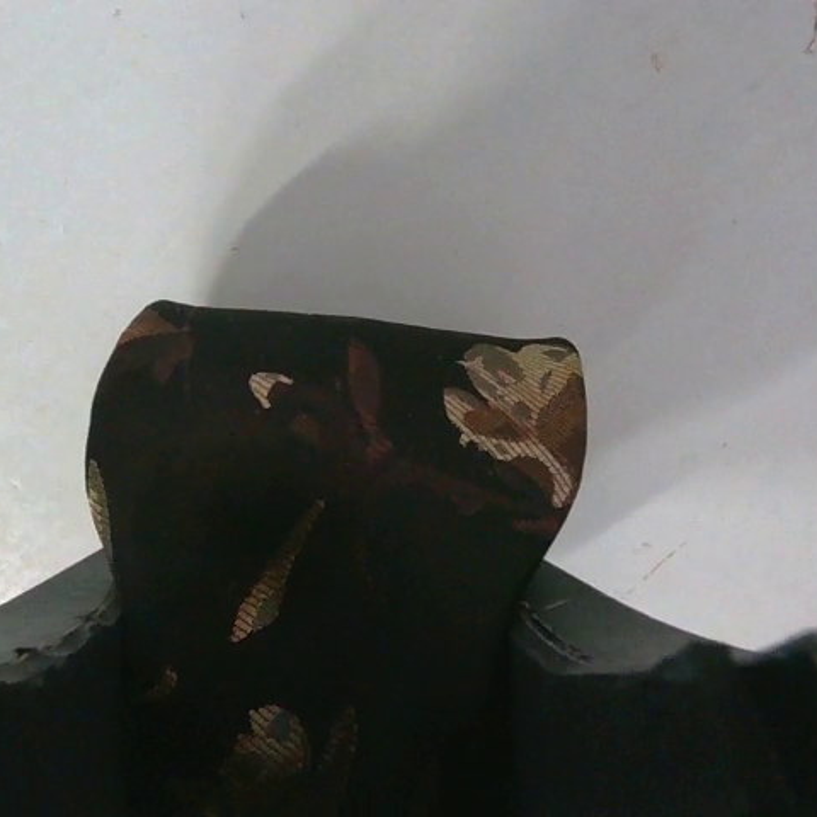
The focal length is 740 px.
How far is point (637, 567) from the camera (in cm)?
16.1
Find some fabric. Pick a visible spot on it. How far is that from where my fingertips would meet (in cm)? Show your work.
Where the fingertips would meet: at (310, 498), depth ≈ 14.9 cm
Fabric: at (336, 458), depth ≈ 8.9 cm
Ahead = object depth - fingertip depth = 8.9 - 14.9 = -6.0 cm
Right of the fingertips ≈ 0.3 cm
Down from the fingertips ≈ -1.2 cm
Total distance = √(ahead² + right² + down²) = √((-6.0)² + 0.3² + (-1.2)²) = 6.1 cm
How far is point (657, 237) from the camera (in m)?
0.14
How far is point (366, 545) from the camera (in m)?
0.09
